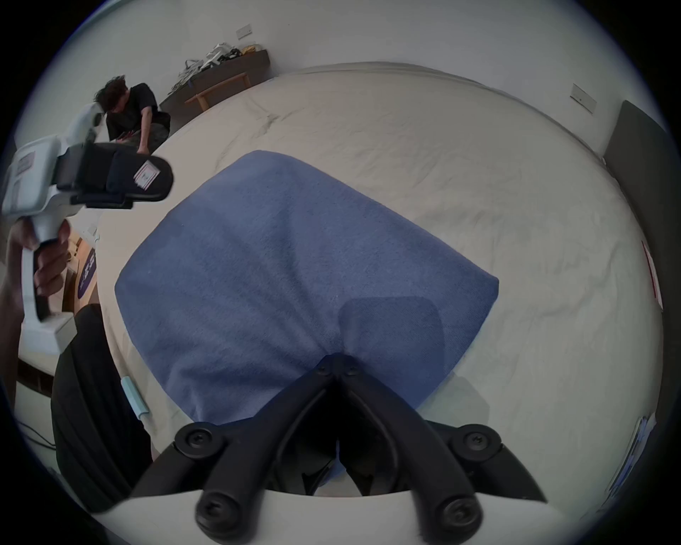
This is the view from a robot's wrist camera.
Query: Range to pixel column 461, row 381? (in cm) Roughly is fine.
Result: 10 centimetres
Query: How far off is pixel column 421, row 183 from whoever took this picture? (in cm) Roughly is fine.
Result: 18 centimetres
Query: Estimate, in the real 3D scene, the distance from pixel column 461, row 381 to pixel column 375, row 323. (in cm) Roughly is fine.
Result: 7 centimetres
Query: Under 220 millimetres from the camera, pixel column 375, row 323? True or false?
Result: True
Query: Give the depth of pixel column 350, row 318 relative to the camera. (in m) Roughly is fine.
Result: 0.11 metres
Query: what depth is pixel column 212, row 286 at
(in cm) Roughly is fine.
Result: 13 centimetres
